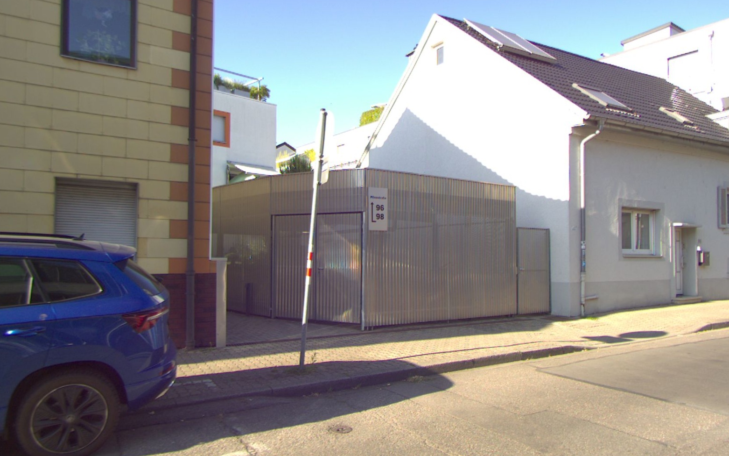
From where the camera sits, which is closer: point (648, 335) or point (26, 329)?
point (26, 329)

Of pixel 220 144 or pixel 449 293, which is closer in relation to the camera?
pixel 449 293

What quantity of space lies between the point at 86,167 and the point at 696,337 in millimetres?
11331

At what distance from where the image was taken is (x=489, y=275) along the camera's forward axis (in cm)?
1064

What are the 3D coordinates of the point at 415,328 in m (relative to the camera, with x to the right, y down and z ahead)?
(1.02, 1.98, 9.40)

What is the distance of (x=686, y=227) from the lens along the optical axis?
13895 millimetres

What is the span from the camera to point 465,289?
10.2 meters

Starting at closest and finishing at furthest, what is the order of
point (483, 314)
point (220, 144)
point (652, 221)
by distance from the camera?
point (483, 314) < point (652, 221) < point (220, 144)

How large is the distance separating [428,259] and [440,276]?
1.61ft

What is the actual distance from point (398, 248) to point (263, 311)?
318 centimetres

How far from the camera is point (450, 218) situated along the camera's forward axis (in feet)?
32.9

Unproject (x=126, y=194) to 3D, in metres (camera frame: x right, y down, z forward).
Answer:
(-3.37, -0.46, 6.36)

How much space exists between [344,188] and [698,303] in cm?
1153

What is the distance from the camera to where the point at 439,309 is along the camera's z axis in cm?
977

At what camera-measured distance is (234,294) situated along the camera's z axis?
10565 millimetres

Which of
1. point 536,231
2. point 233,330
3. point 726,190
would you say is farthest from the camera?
point 726,190

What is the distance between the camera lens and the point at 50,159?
5.90 m

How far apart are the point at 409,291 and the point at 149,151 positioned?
6.89 m

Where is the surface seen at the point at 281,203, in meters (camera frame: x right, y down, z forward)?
(-1.74, -0.50, 9.52)

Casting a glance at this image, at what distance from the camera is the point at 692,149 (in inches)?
552

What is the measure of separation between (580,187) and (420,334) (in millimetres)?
5740

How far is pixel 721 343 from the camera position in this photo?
28.6 feet
